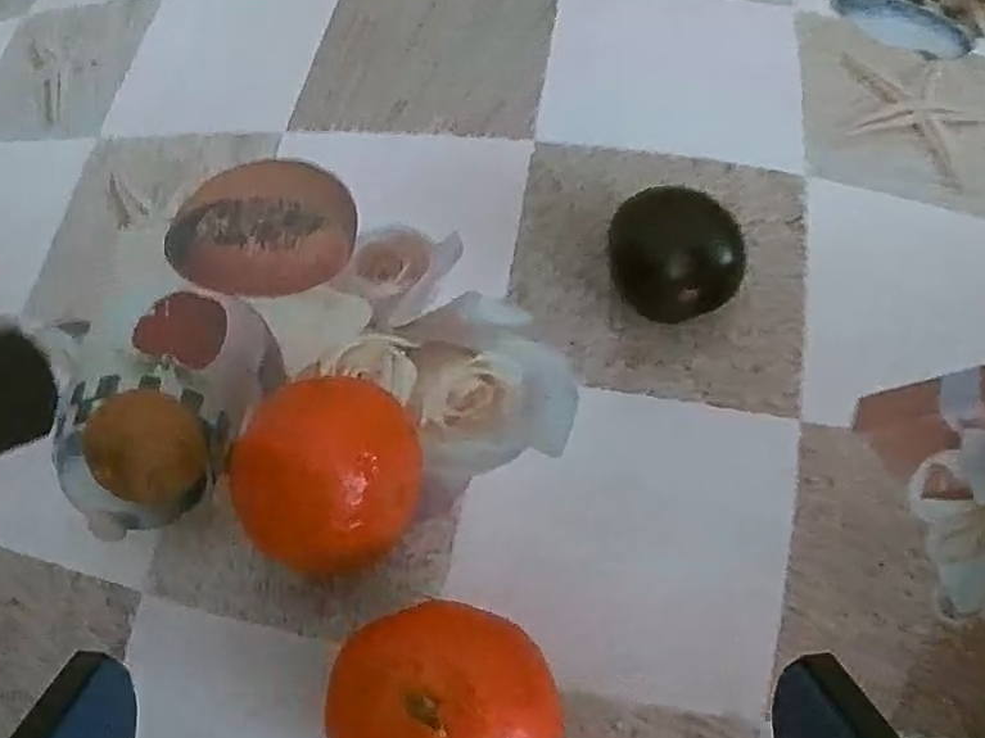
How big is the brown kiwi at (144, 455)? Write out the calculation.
True size ≈ 2.4 cm
Opposite edges: (124, 500), (172, 397)
Apparent size = √((172 − 124)² + (500 − 397)²) = 114 px
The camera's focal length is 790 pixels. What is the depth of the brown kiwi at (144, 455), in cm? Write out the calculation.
Distance = focal length × true size ÷ apparent size = 790 × 2.4 ÷ 114 = 16.6 cm
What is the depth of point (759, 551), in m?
0.146
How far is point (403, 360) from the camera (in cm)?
17.2
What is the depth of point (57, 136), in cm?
21.6
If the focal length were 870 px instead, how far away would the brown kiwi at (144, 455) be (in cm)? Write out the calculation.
Distance = focal length × true size ÷ apparent size = 870 × 2.4 ÷ 114 = 18.3 cm
